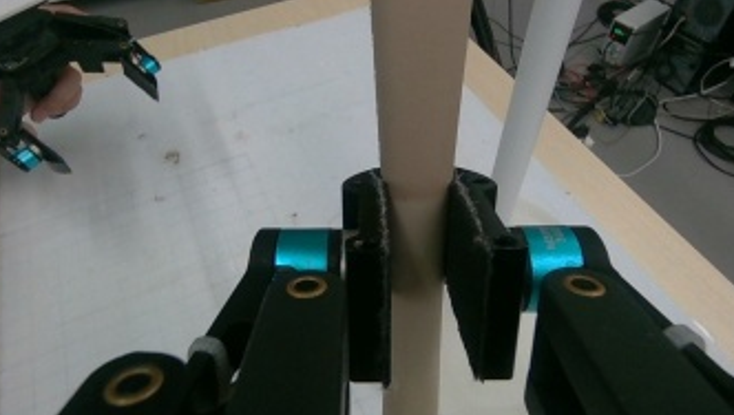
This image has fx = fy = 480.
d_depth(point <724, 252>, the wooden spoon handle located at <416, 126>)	42.8 inches
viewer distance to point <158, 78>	23.0 inches
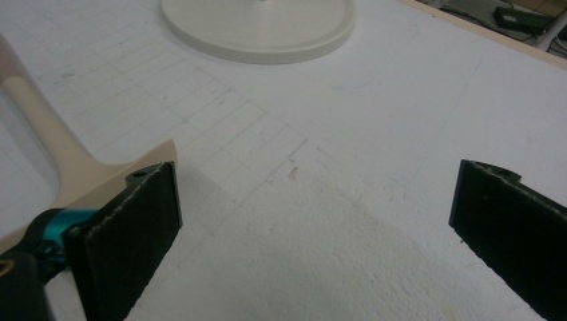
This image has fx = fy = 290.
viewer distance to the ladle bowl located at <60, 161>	7.1 inches
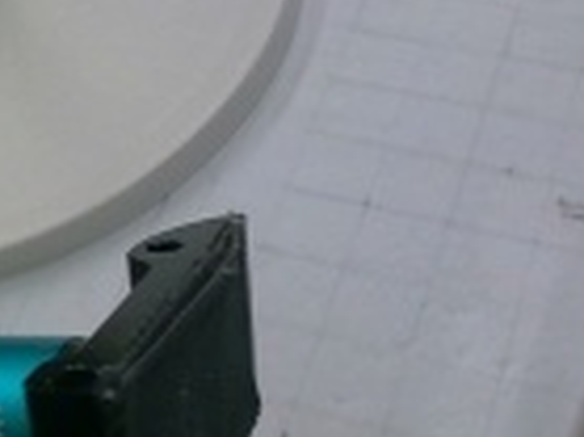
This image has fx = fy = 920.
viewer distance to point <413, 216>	9.8 inches
